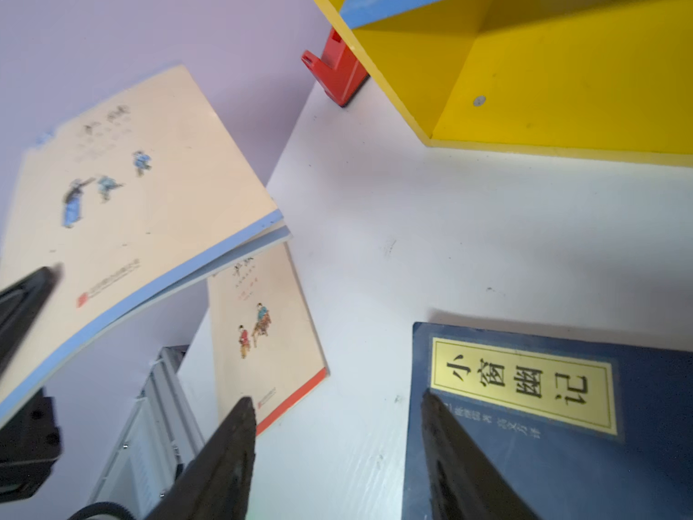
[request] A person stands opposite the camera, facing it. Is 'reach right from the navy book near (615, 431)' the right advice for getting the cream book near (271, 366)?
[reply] yes
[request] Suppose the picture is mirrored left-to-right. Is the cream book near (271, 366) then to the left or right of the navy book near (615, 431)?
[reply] right
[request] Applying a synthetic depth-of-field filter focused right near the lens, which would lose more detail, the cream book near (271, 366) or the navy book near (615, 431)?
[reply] the cream book
